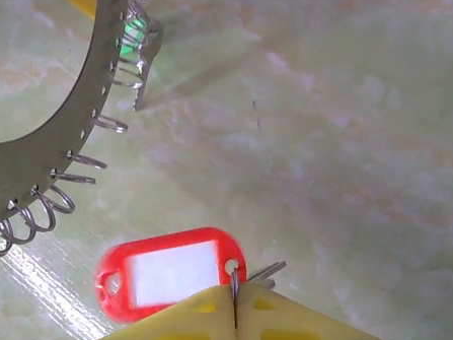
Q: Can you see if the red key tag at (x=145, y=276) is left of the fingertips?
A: yes
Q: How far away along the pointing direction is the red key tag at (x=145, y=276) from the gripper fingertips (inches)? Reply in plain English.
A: Approx. 0.5 inches.
